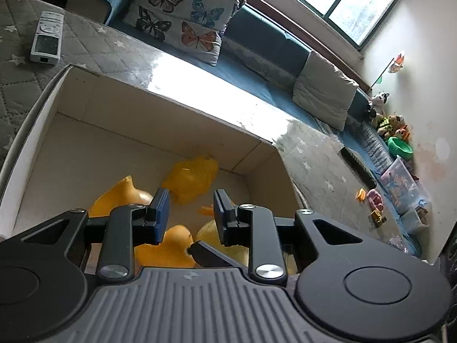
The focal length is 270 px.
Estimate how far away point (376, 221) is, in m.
0.50
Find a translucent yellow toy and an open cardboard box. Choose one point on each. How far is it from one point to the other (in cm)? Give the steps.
Translucent yellow toy: at (191, 174), depth: about 27.5 cm
Open cardboard box: at (71, 129), depth: about 26.5 cm
Offset across the image: about 13.5 cm
Depth offset = 27.5 - 26.5 = 1.0 cm
Distance = sqrt(offset across the image^2 + depth offset^2) = sqrt(13.5^2 + 1.0^2) = 13.5 cm
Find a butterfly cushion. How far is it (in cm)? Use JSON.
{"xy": [183, 10], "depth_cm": 138.5}
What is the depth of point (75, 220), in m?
0.08
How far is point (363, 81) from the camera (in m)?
2.29
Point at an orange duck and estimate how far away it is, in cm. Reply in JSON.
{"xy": [118, 195], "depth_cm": 18.7}
